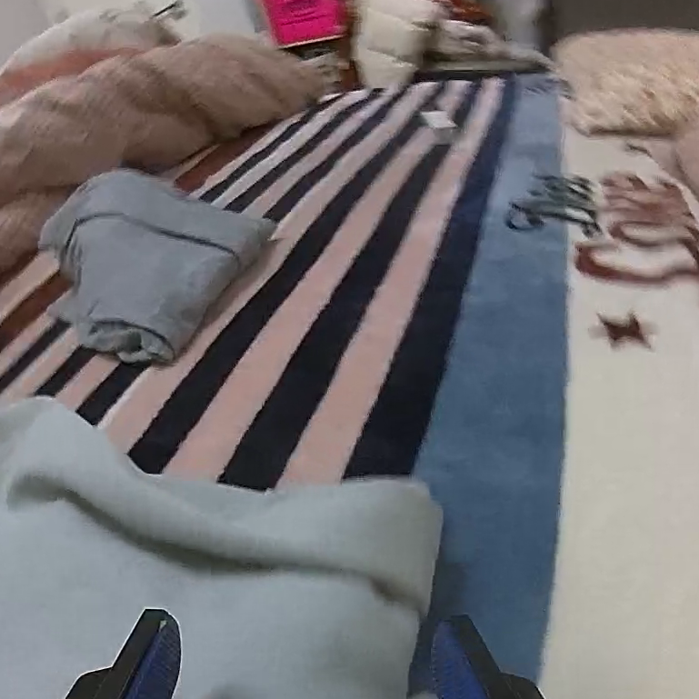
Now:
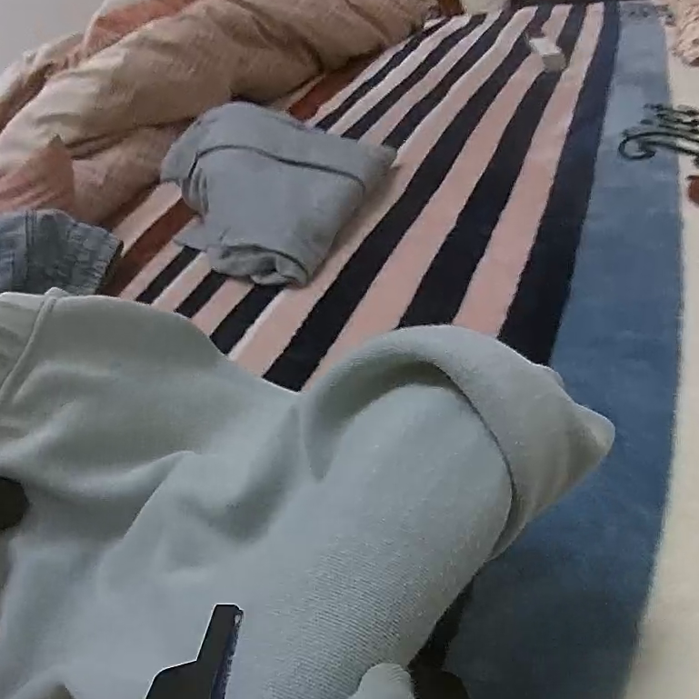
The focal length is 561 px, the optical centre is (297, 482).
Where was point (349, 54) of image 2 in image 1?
[245, 125]
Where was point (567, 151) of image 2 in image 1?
[452, 223]
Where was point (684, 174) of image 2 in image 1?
[572, 243]
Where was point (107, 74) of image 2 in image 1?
[3, 133]
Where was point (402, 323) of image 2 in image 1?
[266, 407]
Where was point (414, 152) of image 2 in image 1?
[295, 225]
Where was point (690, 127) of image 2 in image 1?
[580, 197]
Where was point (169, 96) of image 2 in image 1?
[61, 159]
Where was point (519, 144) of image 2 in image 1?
[402, 217]
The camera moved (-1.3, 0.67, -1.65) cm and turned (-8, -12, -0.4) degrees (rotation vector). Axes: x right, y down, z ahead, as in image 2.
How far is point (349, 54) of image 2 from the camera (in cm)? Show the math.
In image 1: (245, 125)
Lens distortion: too large to triangulate
Depth ≈ 73.8 cm
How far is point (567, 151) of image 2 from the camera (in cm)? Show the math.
In image 1: (452, 223)
Lens distortion: too large to triangulate
Depth ≈ 36.3 cm
